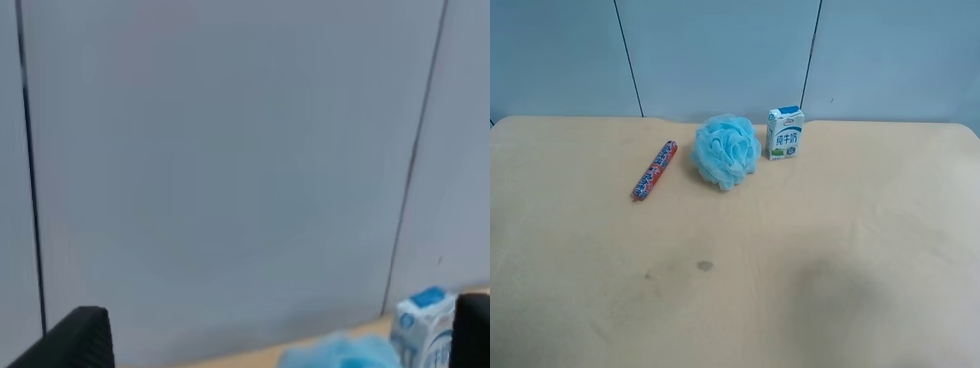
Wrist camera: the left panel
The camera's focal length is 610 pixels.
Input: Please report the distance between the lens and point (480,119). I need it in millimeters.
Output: 664
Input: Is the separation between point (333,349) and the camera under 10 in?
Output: No.
